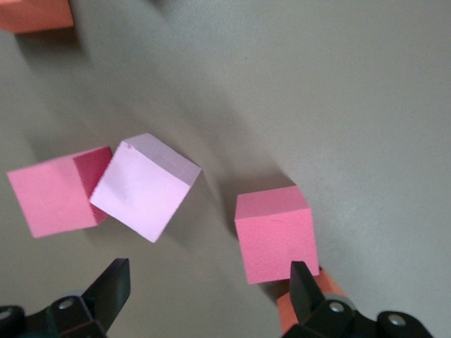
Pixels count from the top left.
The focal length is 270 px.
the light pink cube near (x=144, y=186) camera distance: 214 millimeters
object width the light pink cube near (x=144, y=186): 63 millimeters
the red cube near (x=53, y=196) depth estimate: 220 millimeters
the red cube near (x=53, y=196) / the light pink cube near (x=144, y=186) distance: 77 millimeters
